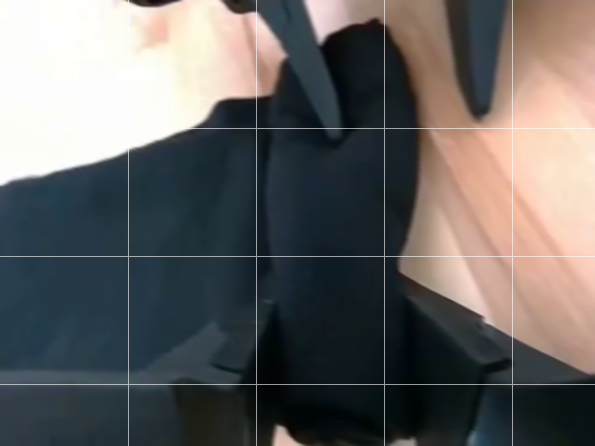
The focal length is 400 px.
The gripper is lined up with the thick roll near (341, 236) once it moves 0.001m to the right and 0.018m up.
